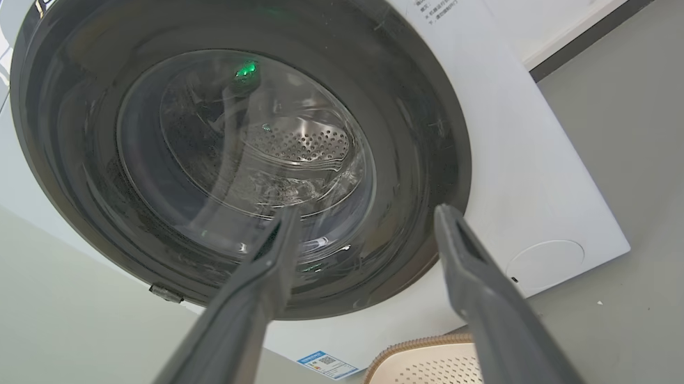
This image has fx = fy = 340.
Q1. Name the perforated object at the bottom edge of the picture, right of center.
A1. A beige plastic basket

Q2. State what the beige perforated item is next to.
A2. It is next to the white washing machine.

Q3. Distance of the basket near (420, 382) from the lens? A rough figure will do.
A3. 564 mm

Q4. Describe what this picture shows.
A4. A tilted close-up view shows a white front-loading washing machine with a closed, dark-rimmed round door, with two gripper fingers in front and part of a perforated beige basket at the bottom.

